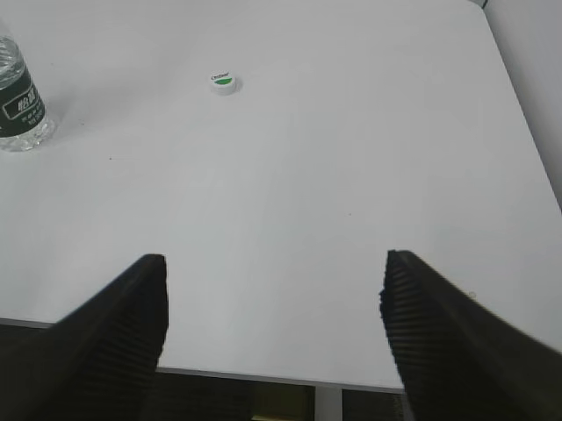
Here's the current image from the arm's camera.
To grasp the white cap, what opening width is needed? Roughly 2.9 cm
depth of the white cap Roughly 49.7 cm
What's the depth to the bottle? Roughly 40.2 cm
